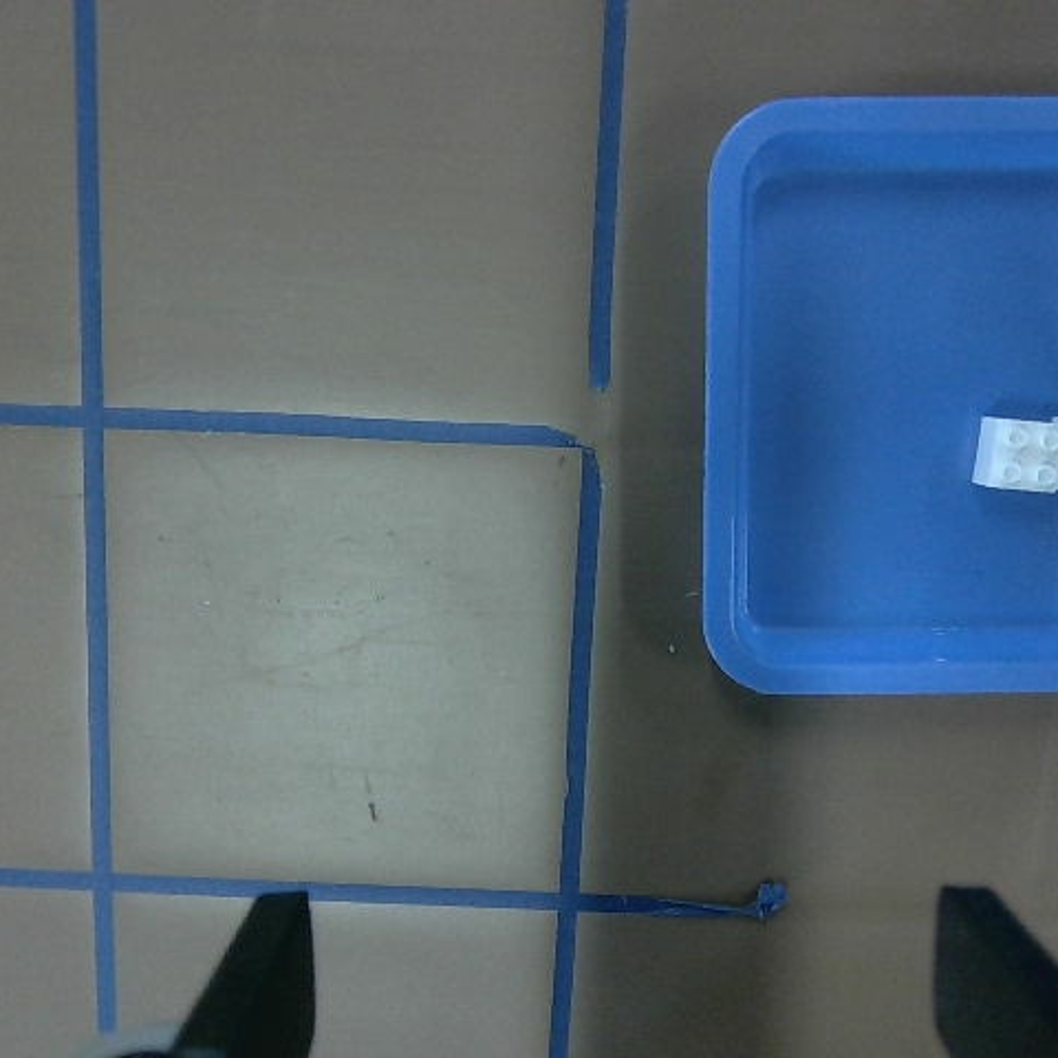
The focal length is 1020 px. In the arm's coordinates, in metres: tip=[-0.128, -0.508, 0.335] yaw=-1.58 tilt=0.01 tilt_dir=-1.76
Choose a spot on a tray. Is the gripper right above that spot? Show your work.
Tray: at (933, 265)
Where the gripper would land: (575, 570)
Error right in the image ≈ 0.169 m
Error up in the image ≈ 0.143 m
Image right, in the arm's axes = (cos(yaw), sin(yaw)) = (cos(-1.58), sin(-1.58)) = (-0.009, -1.000)
Image up, in the arm's axes = (-sin(yaw), cos(yaw)) = (1.000, -0.009)
Move = error right × image right + error up × image up = 0.169 × (-0.009, -1.000) + 0.143 × (1.000, -0.009) = (0.141, -0.170) m
Target = tip + move = (-0.128, -0.508) + (0.141, -0.170) = (0.013, -0.678) m
Length of the move = √(0.141² + (-0.170)²) = 0.221 m
Lined up (within 0.02 m)? 0.221 ≥ 0.02, so no
